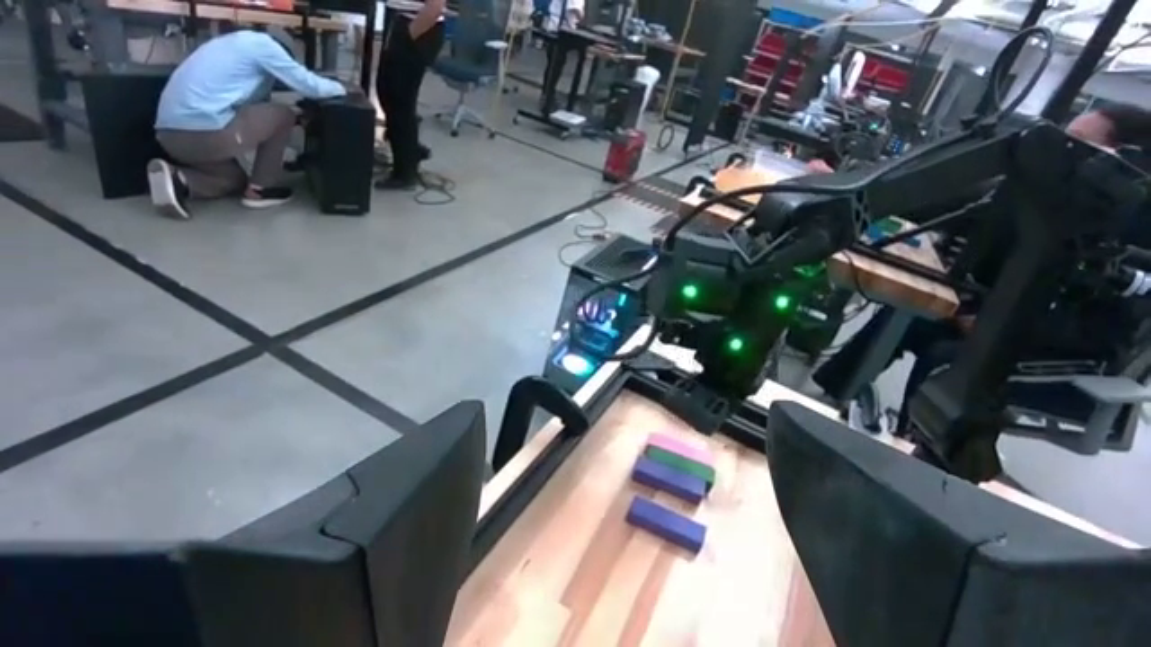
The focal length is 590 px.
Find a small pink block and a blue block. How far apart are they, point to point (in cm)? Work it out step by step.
Small pink block: pixel (660, 441), depth ≈ 67.1 cm
Blue block: pixel (650, 514), depth ≈ 55.1 cm
Gap across the image ≈ 5.4 cm
Depth gap = 67.1 - 55.1 = 12.0 cm
Distance = √(gap across the image² + depth gap²) = √(5.4² + 12.0²) = 13.2 cm
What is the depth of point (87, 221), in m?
2.35
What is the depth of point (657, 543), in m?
0.54
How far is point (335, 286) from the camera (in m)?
2.40
